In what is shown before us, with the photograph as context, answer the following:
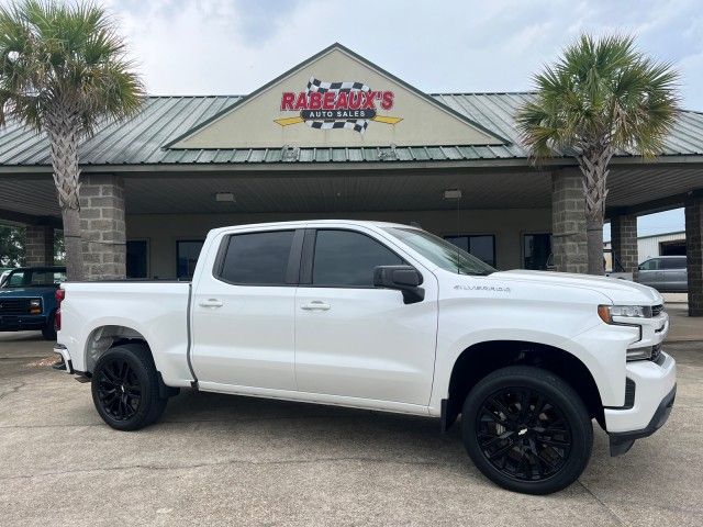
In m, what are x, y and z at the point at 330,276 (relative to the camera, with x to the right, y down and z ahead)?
(-0.17, 0.10, 4.04)

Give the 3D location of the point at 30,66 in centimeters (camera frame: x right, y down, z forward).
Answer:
(-466, -286, 759)

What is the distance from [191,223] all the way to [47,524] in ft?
45.0

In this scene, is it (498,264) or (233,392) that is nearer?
(233,392)

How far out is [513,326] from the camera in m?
3.36

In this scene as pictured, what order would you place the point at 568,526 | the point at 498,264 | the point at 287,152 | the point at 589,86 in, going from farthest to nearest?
the point at 498,264
the point at 287,152
the point at 589,86
the point at 568,526

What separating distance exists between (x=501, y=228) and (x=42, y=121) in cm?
1235

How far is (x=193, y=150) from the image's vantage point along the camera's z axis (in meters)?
9.34

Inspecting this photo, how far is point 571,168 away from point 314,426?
6884 mm

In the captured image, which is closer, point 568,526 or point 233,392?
point 568,526

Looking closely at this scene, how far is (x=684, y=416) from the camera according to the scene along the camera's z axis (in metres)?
5.04

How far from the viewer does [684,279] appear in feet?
74.5

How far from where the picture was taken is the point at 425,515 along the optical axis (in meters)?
3.10

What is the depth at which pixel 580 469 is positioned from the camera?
10.6 feet

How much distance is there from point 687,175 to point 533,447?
993 centimetres

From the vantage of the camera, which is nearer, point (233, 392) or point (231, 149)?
point (233, 392)

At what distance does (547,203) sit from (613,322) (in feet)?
41.4

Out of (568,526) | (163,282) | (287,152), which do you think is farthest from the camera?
(287,152)

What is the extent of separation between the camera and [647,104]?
786 cm

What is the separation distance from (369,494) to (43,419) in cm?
367

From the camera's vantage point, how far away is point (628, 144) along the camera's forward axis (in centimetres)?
790

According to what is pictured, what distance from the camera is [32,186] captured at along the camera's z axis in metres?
10.8

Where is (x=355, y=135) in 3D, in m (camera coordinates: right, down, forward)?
(0.07, -2.32, 9.48)
